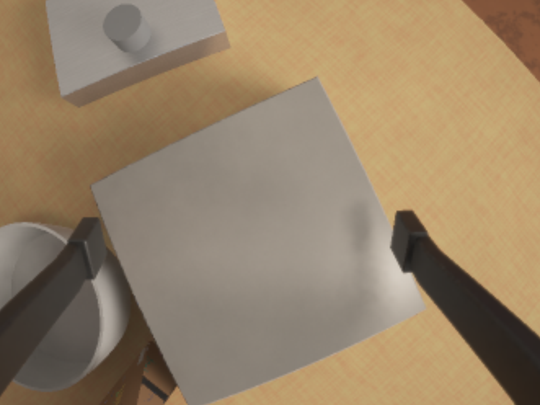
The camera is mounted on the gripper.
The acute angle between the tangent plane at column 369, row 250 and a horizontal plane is 0°.
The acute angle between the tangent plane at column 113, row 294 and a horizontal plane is 86°.
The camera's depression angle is 86°.
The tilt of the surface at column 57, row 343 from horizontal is 0°.
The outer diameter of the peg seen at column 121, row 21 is 2.2 centimeters.
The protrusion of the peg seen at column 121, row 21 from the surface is 1.7 centimeters.
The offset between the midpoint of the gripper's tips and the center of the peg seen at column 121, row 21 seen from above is 12.7 centimeters.
